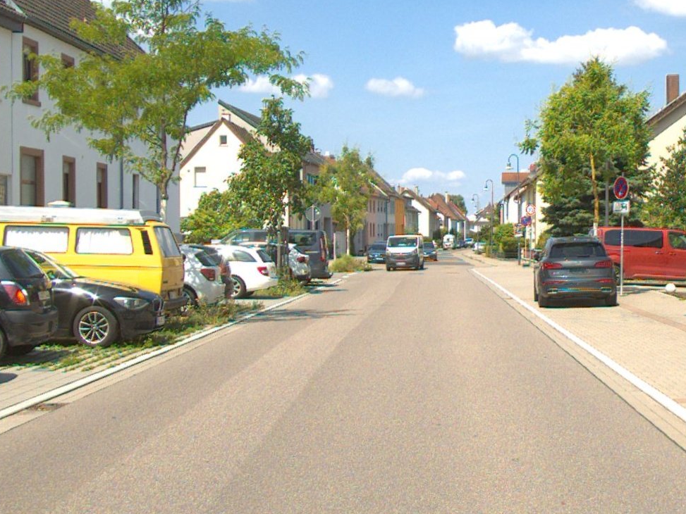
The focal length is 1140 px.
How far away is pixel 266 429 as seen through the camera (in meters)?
9.61

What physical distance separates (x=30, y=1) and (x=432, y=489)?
31.6m

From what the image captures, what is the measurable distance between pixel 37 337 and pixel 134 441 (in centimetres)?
606

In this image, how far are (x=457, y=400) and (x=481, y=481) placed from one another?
12.5 ft

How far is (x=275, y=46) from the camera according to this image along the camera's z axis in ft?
76.3

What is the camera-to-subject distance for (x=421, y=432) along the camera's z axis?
9321mm

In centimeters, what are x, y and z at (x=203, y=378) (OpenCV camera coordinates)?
(-162, 136, 1357)

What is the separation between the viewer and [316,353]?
1629cm

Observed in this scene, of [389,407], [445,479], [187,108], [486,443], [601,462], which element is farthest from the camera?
[187,108]

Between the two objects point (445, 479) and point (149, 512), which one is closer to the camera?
point (149, 512)

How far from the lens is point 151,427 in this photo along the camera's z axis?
996 cm

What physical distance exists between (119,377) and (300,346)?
3964 millimetres

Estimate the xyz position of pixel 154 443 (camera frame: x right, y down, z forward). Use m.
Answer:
(-1.45, 1.38, 9.04)

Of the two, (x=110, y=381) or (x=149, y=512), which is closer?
(x=149, y=512)

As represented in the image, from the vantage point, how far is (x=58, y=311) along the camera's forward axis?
15.8m

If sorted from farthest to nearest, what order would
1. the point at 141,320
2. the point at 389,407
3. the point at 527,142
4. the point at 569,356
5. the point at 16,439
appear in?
the point at 527,142 → the point at 141,320 → the point at 569,356 → the point at 389,407 → the point at 16,439

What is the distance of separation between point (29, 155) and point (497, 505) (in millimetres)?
29157

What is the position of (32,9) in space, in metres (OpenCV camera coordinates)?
(-9.24, -7.09, 35.23)

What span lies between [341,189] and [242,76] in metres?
40.8

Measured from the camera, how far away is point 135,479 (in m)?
7.83

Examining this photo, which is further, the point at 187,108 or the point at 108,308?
the point at 187,108

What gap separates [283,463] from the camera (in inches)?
318

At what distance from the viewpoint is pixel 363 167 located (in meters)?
66.8
